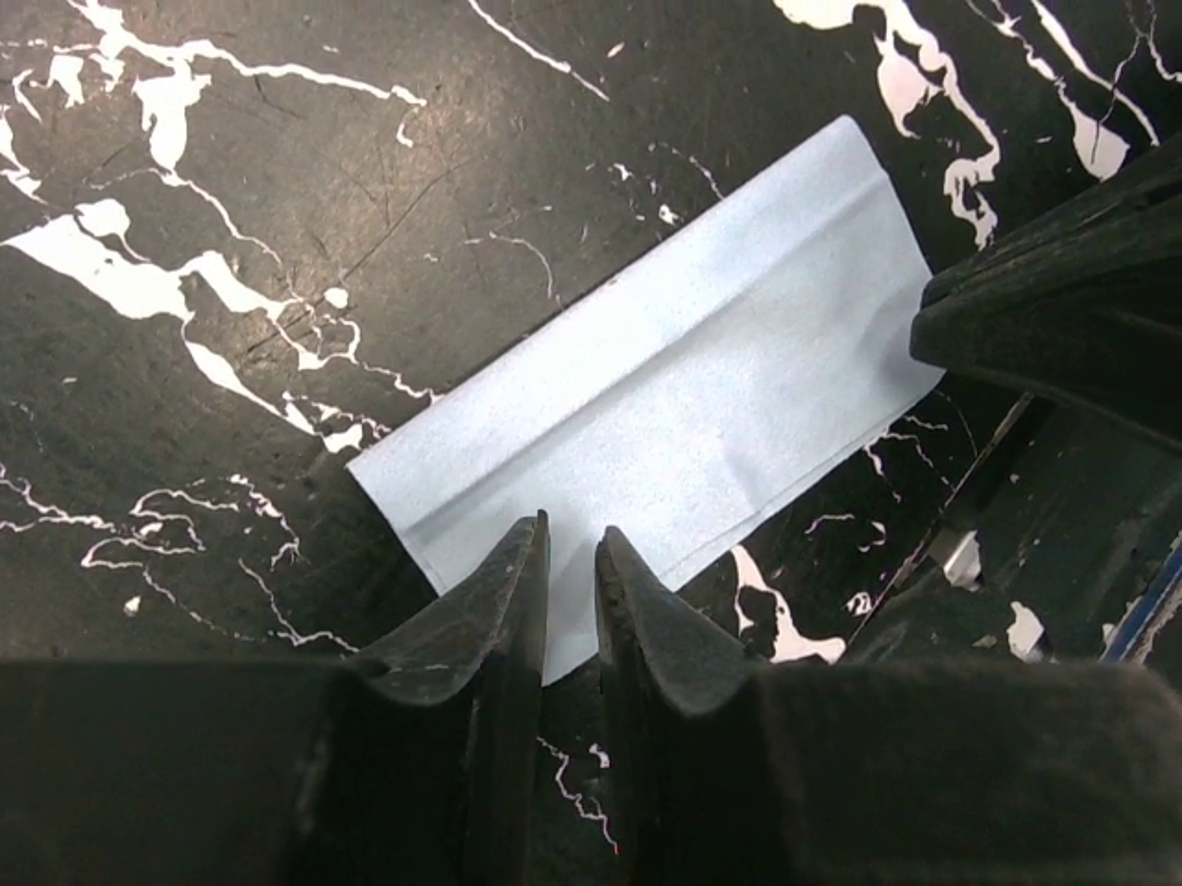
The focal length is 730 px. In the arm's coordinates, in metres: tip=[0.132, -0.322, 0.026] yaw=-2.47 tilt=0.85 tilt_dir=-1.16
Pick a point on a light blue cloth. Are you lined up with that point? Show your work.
Light blue cloth: pixel (675, 407)
Spot straight below the gripper: (557, 531)
Error right in the image ≈ 0.027 m
Error up in the image ≈ 0.028 m
Image right, in the arm's axes = (cos(yaw), sin(yaw)) = (cos(-2.47), sin(-2.47)) = (-0.783, -0.622)
Image up, in the arm's axes = (-sin(yaw), cos(yaw)) = (0.622, -0.783)
Move = error right × image right + error up × image up = 0.027 × (-0.783, -0.622) + 0.028 × (0.622, -0.783) = (-0.004, -0.039) m
New position = tip + move = (0.132, -0.322) + (-0.004, -0.039) = (0.128, -0.361) m
Distance to move = √((-0.004)² + (-0.039)²) = 0.039 m
Lined up (within 0.02 m)? 0.039 ≥ 0.02, so no
